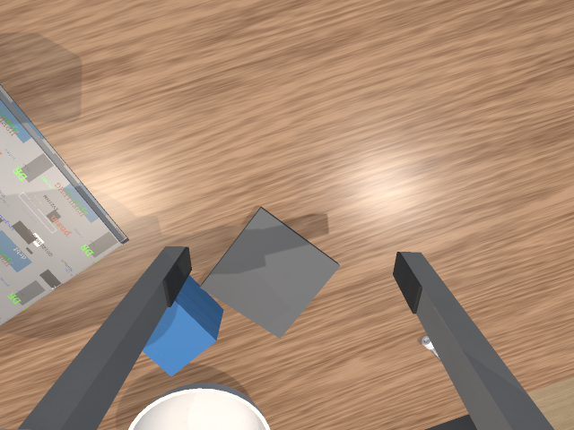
How far back from the lens is the block at (185, 329) (cm)? Round it. Number only.
Answer: 18
depth of the tile at (270, 273)
In cm, please. Round it. Number only.
Answer: 21
Work out how far pixel (411, 85) is from the camera's viewpoint. In cm, please. Round it. Number only.
Answer: 20
Which one is more distant from the lens: pixel (42, 232) or pixel (534, 147)?
Answer: pixel (534, 147)
Depth of pixel (358, 113) from the viewer (cm)? Round it. Number only.
Answer: 20
